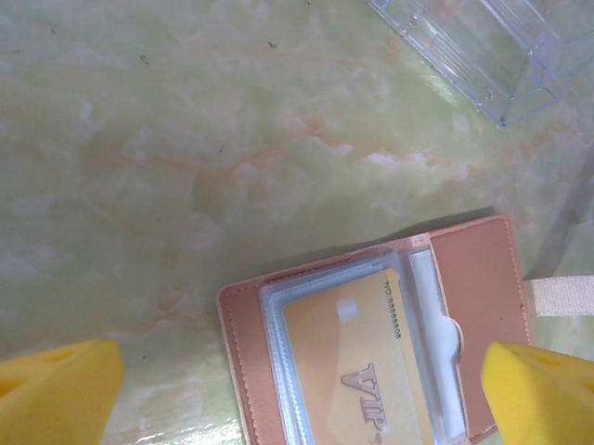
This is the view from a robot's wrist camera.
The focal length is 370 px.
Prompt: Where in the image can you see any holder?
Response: (478, 277)

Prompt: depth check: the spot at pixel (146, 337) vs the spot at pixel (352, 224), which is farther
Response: spot at pixel (352, 224)

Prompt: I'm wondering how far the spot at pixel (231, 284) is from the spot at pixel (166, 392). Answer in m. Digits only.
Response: 0.044

